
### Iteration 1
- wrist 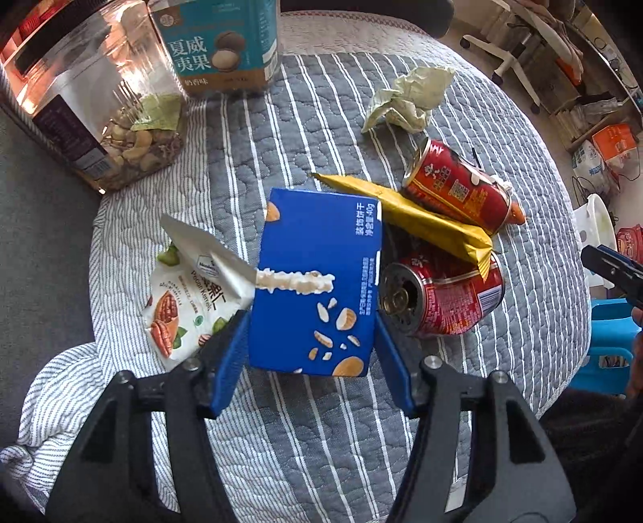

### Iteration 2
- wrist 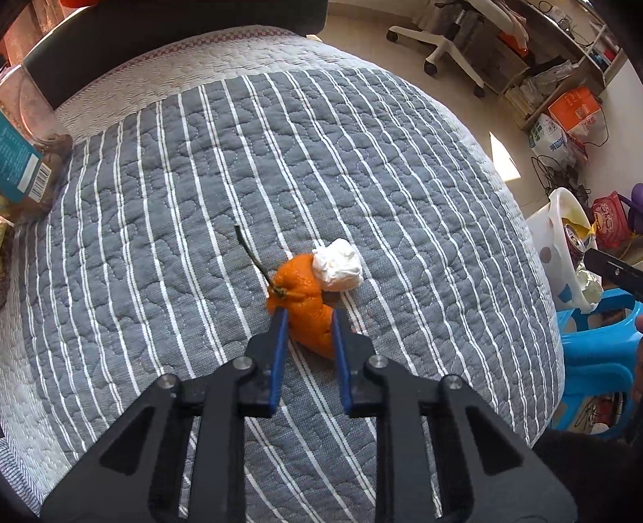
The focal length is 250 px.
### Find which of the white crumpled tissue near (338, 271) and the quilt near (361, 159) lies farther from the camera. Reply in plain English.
Depth comparison of the white crumpled tissue near (338, 271) and the quilt near (361, 159): the farther is the quilt.

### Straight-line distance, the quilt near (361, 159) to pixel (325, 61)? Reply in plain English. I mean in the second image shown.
The distance separating the quilt near (361, 159) and pixel (325, 61) is roughly 15.4 cm.

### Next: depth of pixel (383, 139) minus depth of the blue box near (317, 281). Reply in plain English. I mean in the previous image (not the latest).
The front-to-back separation from the blue box near (317, 281) back to pixel (383, 139) is 8.9 cm.

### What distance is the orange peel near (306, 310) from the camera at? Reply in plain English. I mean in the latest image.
The camera sees the orange peel near (306, 310) at a depth of 12.9 cm.

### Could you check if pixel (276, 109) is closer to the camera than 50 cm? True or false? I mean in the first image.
True

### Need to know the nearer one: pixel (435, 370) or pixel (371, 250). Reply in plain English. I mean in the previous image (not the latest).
When pixel (435, 370) and pixel (371, 250) are compared by distance to the camera, the closer is pixel (435, 370).

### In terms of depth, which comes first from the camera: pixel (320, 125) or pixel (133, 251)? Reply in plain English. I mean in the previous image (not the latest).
Measured from the camera, the closer of pixel (320, 125) and pixel (133, 251) is pixel (133, 251).

